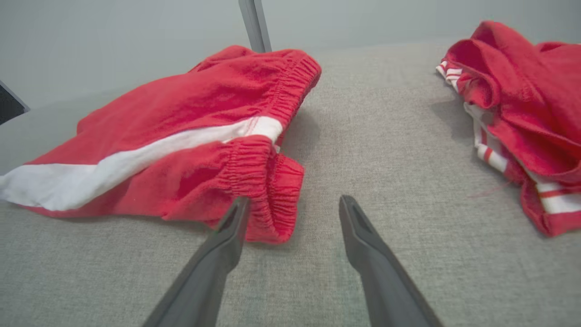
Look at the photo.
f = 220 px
The z-distance from the camera to the surface at (x=118, y=220) is 17.2 cm.
In the real scene, the surface at (x=183, y=127) and the shorts near (x=181, y=127) are separated by 0.1 cm, point to point.
The z-distance from the camera to the surface at (x=412, y=202) is 14.0 cm.
Going straight from the surface at (x=118, y=220) to the surface at (x=412, y=202) covers 21.4 cm.
The camera is separated from the surface at (x=71, y=302) by 14.2 cm.
